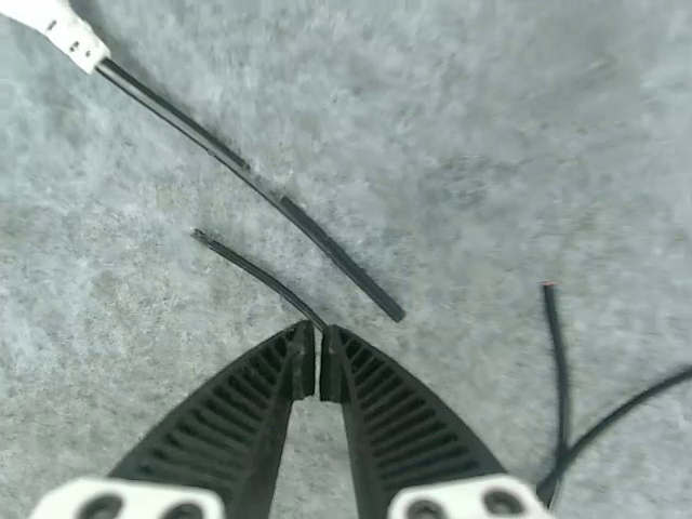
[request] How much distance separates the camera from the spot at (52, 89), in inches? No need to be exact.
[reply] 6 inches.
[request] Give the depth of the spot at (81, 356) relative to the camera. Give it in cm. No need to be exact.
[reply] 17 centimetres.
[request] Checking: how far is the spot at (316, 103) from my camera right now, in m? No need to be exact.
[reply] 0.17 metres.
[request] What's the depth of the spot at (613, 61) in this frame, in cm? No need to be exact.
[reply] 18 centimetres.
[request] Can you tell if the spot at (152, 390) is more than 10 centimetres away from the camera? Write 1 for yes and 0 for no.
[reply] 1
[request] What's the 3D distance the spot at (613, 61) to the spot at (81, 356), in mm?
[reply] 221 millimetres.
